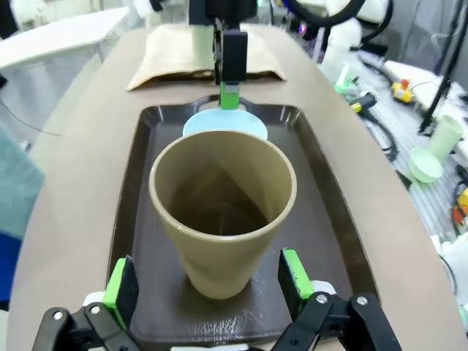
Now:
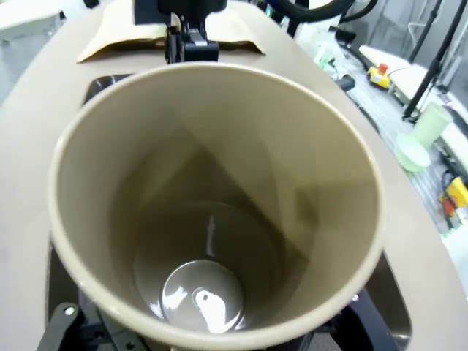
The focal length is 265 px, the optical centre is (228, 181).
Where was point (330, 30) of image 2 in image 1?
[352, 51]
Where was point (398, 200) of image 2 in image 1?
[390, 207]
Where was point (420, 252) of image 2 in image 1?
[405, 251]
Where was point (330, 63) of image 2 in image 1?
[353, 81]
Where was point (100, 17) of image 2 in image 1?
[143, 48]
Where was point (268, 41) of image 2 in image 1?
[290, 67]
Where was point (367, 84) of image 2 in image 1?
[391, 99]
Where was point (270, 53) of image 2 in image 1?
[292, 78]
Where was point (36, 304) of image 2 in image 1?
[100, 270]
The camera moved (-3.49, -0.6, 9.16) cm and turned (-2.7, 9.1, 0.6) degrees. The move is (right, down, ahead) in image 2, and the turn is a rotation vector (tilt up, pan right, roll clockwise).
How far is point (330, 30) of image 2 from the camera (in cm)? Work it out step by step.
In image 1: (352, 51)
Lens distortion: too large to triangulate
Depth by eye ≈ 73.0 cm
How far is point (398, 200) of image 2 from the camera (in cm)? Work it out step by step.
In image 1: (390, 207)
Lens distortion: too large to triangulate
Depth by eye ≈ 30.2 cm
